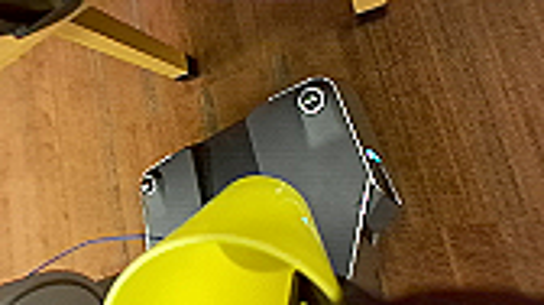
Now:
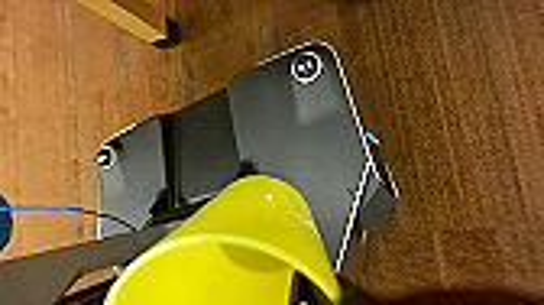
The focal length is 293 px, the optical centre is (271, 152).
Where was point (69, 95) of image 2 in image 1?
[105, 128]
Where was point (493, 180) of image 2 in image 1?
[492, 177]
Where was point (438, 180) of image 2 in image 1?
[442, 181]
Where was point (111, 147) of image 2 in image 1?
[152, 176]
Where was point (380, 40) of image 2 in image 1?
[377, 60]
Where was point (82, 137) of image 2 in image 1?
[120, 165]
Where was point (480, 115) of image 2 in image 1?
[474, 120]
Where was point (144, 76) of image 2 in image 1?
[169, 107]
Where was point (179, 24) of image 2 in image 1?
[197, 59]
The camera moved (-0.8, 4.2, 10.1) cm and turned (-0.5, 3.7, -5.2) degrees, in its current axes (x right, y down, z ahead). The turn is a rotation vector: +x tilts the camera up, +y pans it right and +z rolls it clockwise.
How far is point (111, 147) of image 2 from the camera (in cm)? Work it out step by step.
Same point in image 1: (152, 176)
Lens distortion: small
Corrected for the turn = (152, 176) rotated by (0.5, -3.7, 5.2) degrees = (128, 162)
Disparity in x = 128 - 111 = 17 px
Pixels from centre = 128 - 271 = -143 px
Depth = (focal length · move right - pixels from centre · move ahead) / disparity = (293 · (-0.8) - (-143) · 10.1) / 17 = (-234.4 - (-1444.3)) / 17 = 1209.9 / 17 = 71.2 cm
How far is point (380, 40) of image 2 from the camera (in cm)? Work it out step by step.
Same point in image 1: (377, 60)
Lens distortion: small
Corrected for the turn = (377, 60) rotated by (0.5, -3.7, 5.2) degrees = (364, 68)
Disparity in y = 68 - 40 = 28 px
Pixels from centre = 68 - 152 = -84 px
Depth = (focal length · move down - pixels from centre · move ahead) / disparity = (293 · 4.2 - (-84) · 10.1) / 28 = (1230.6 - (-848.4)) / 28 = 2079 / 28 = 74.2 cm
